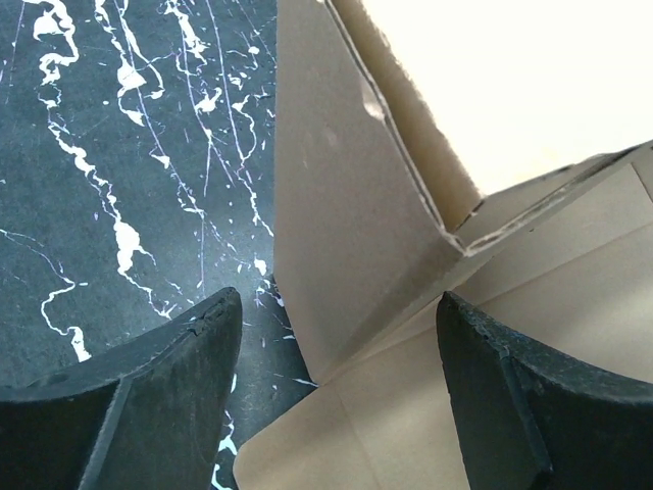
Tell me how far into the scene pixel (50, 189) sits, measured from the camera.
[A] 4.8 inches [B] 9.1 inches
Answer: [B]
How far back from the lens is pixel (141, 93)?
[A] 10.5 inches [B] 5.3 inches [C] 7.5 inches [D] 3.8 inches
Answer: [A]
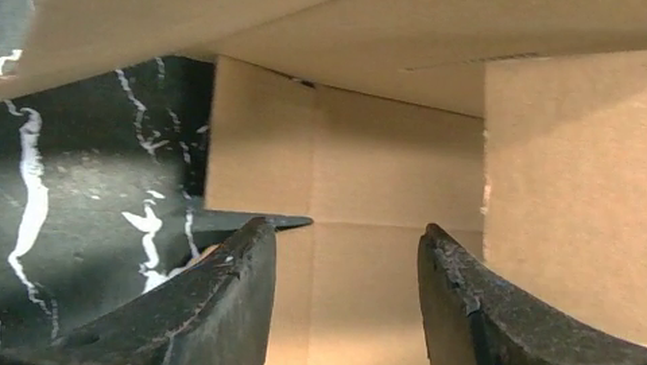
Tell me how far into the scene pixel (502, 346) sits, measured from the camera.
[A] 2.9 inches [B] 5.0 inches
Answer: [A]
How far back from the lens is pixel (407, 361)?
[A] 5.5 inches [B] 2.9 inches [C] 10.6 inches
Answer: [C]
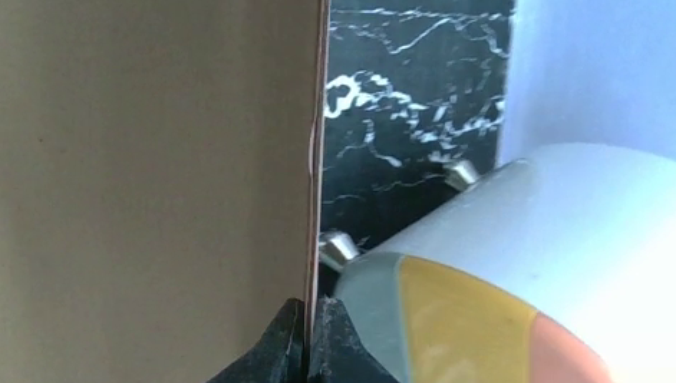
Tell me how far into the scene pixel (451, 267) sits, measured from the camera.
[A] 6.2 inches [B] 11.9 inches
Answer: [B]
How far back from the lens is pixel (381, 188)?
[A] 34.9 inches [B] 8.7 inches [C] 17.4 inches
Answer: [C]
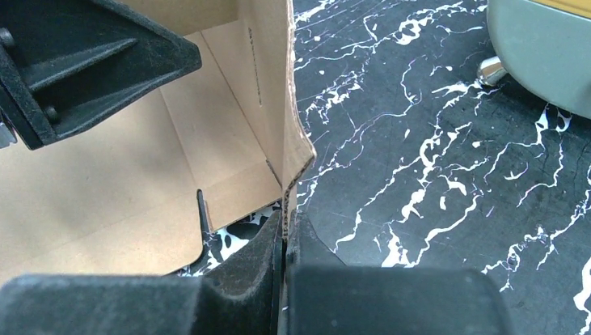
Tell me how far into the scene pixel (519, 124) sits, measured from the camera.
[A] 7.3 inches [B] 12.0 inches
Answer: [B]
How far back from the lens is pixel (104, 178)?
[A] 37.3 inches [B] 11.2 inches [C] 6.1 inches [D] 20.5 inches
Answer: [B]
